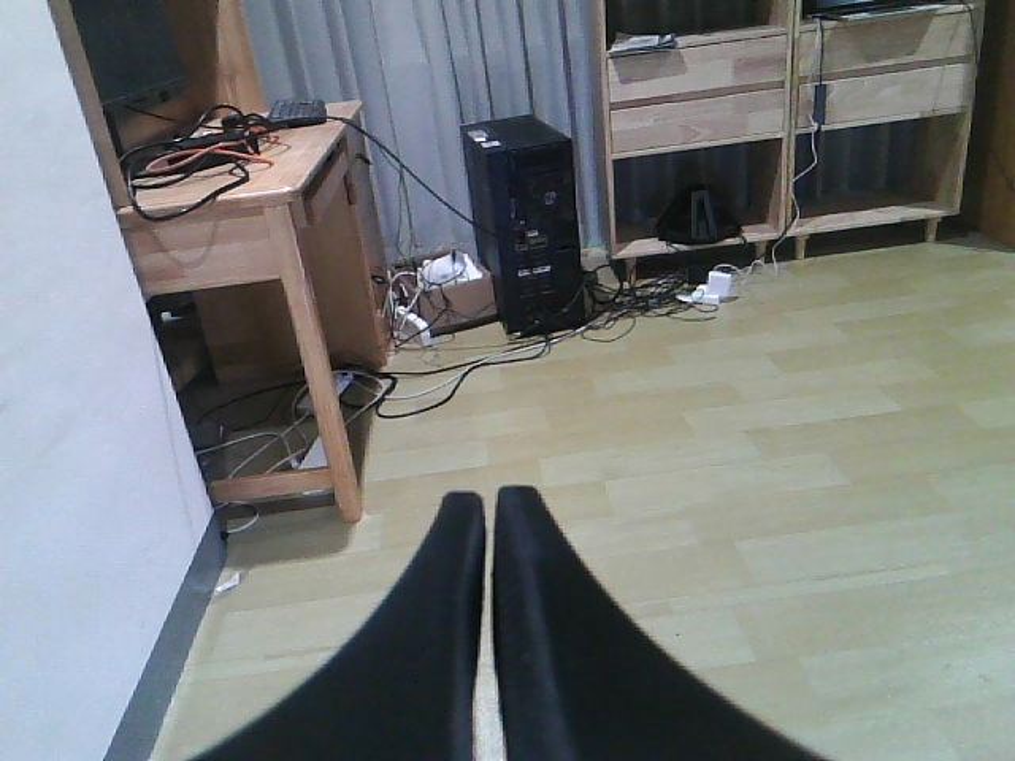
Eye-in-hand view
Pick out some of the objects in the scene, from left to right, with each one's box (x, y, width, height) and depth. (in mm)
- black monitor: [71, 0, 113, 106], 1606 mm
- wooden desk: [117, 122, 270, 400], 1547 mm
- black cable: [119, 103, 155, 119], 1797 mm
- gray curtain: [244, 0, 362, 260], 2799 mm
- black keyboard: [268, 100, 59, 28], 2096 mm
- black computer tower: [462, 116, 126, 220], 2235 mm
- wooden shelf unit: [596, 0, 389, 260], 2470 mm
- black bag: [657, 185, 84, 59], 2686 mm
- white power adapter: [706, 270, 30, 31], 2528 mm

